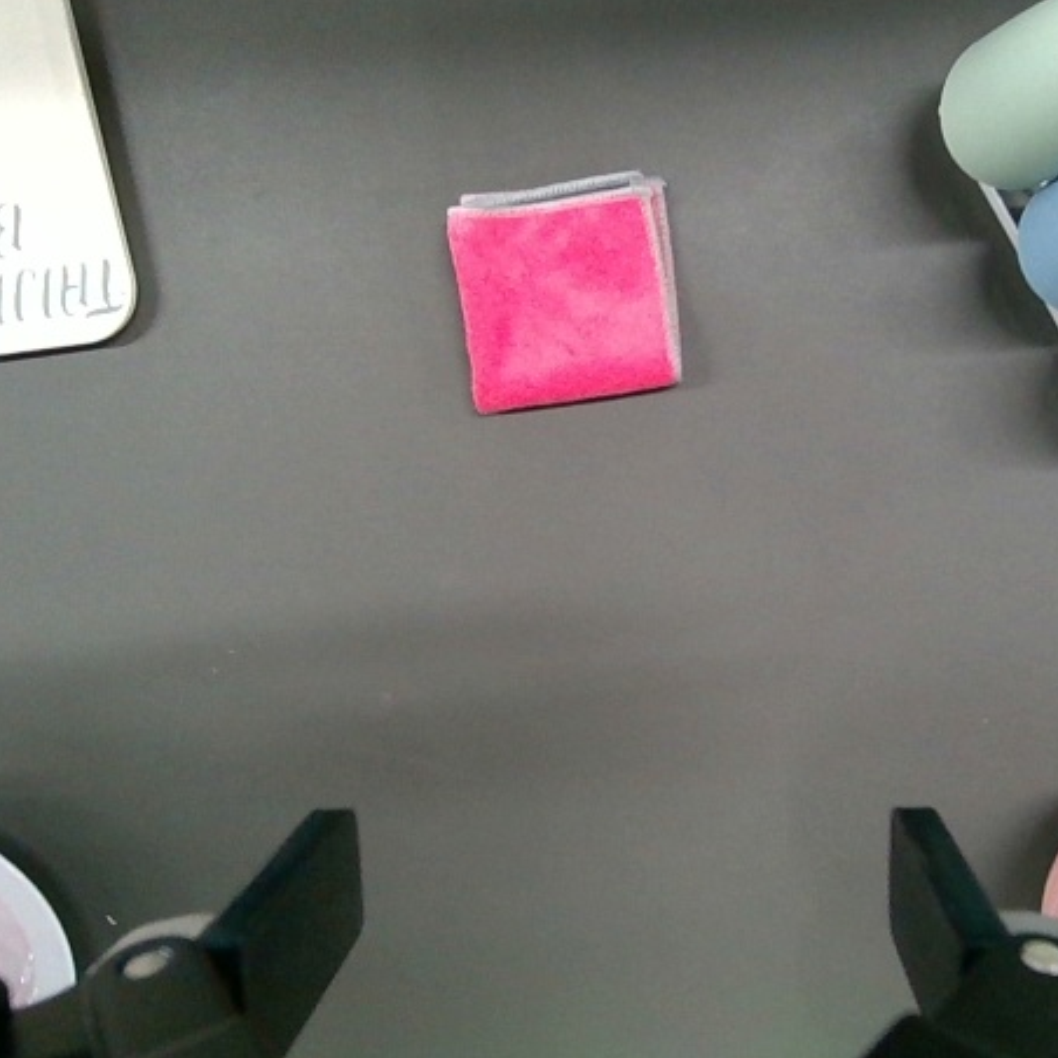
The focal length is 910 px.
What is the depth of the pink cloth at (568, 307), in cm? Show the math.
Physical size ~ 12.0 cm
Edge pixels: (553, 189), (581, 400)
Apparent size = sqrt((581 - 553)**2 + (400 - 189)**2) = 213 px
Distance = focal length * physical size / apparent size = 910 * 12.0 / 213 = 51.3 cm
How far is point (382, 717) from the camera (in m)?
0.580
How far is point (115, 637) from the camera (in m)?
0.572
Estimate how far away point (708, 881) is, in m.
0.597
